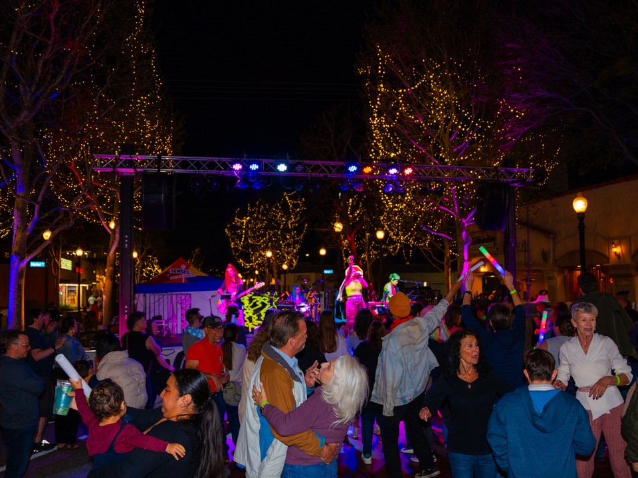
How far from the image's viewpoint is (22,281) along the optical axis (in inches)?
650

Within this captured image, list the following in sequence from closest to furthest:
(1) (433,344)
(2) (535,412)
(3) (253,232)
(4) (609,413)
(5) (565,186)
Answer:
1. (2) (535,412)
2. (4) (609,413)
3. (1) (433,344)
4. (5) (565,186)
5. (3) (253,232)

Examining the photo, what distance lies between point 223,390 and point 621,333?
441 cm

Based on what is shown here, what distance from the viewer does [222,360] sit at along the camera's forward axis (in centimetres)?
693

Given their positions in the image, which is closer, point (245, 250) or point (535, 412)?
point (535, 412)

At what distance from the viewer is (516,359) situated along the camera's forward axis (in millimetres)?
5763

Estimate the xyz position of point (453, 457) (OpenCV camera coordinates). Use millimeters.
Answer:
(967, 1568, 4229)

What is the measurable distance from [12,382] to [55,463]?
2276 mm

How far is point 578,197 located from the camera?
1455 cm

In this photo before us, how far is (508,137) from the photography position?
1624 centimetres

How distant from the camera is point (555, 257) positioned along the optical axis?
2636 cm

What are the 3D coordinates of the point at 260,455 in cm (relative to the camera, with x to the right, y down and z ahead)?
(-36, 136, 368)

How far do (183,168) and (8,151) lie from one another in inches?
269

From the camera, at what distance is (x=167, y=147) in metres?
22.8

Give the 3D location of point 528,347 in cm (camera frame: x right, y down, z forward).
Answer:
(308, 160, 865)

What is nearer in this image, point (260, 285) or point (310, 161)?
point (310, 161)

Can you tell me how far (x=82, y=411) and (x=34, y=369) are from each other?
4745mm

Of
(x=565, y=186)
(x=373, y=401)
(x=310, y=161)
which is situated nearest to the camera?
(x=373, y=401)

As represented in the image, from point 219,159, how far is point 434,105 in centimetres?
937

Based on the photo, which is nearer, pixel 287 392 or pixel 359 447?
pixel 287 392

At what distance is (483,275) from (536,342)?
76.1 ft

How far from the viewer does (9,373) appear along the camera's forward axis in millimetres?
5585

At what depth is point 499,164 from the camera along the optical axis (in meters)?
17.9
